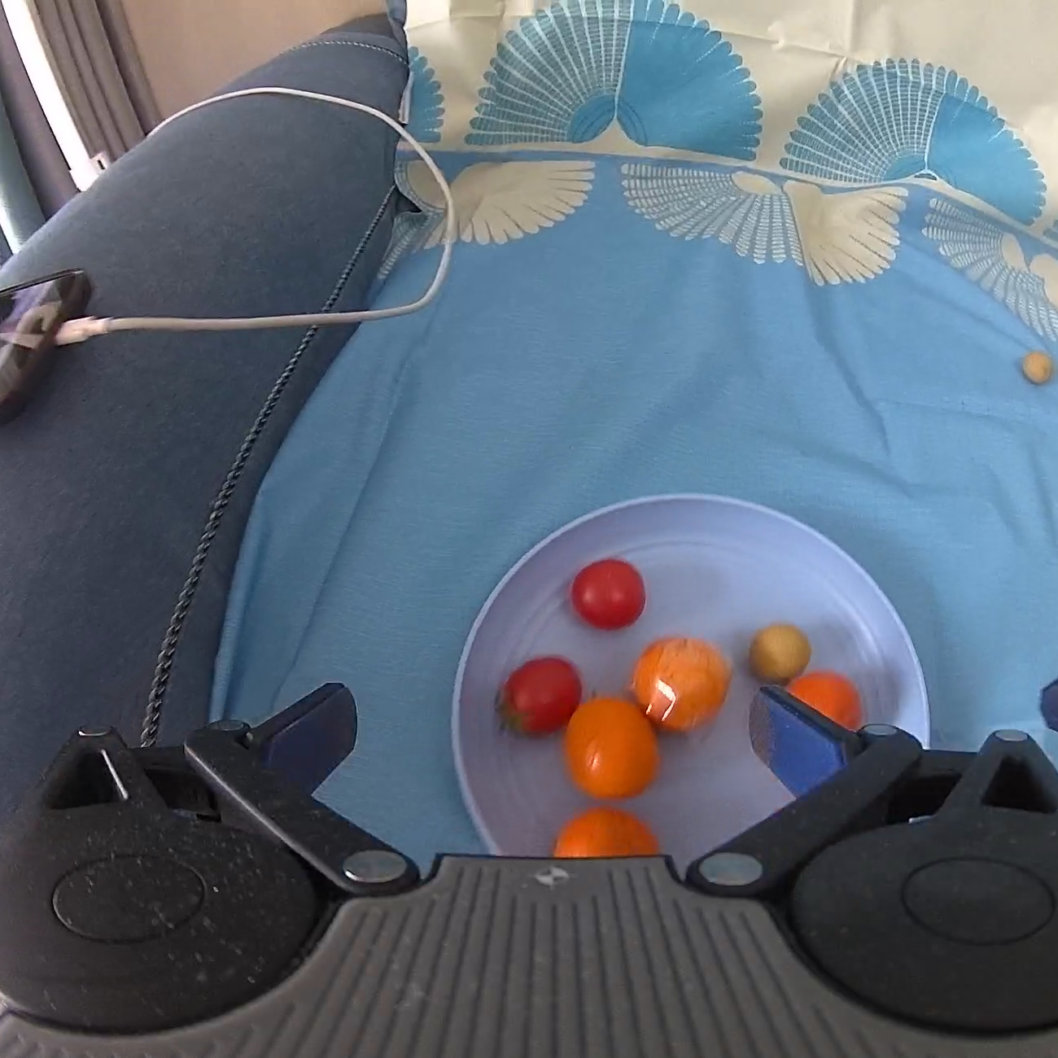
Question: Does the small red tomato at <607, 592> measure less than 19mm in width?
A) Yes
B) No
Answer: B)

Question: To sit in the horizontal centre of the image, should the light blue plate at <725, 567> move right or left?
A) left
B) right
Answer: A)

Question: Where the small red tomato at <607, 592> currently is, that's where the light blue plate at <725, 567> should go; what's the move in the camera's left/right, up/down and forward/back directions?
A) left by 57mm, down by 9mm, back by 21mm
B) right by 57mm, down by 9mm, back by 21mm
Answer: A)

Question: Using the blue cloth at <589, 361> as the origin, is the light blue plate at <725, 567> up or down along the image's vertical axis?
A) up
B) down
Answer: B)

